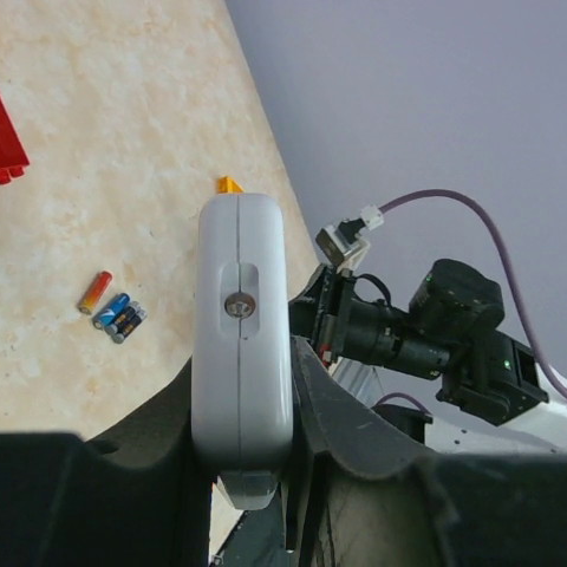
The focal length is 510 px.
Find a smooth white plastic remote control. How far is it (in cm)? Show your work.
Location: (242, 272)
Edge pixels: (194, 351), (289, 351)
Size in the image = 289 − 194 = 95 px
True size ≈ 1.6 cm
Depth = focal length × true size ÷ size in the image = 510 × 1.6 ÷ 95 = 8.6 cm
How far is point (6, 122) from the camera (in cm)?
36.0
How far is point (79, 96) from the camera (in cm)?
47.1
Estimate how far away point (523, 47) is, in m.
0.692
